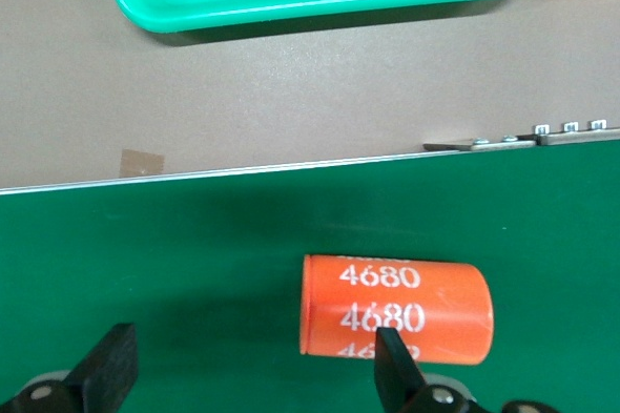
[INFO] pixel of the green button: No green button visible.
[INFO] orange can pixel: <397, 308>
